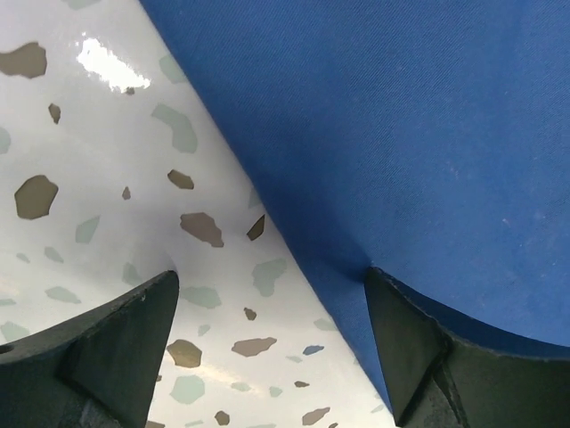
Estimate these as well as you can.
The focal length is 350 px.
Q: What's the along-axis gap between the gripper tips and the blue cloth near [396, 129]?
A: Something like 31 millimetres.
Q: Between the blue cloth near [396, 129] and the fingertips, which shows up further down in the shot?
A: In the shot, the fingertips appear further down.
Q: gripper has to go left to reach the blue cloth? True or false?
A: False.
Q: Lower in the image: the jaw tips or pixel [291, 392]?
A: Pixel [291, 392] is lower in the image.
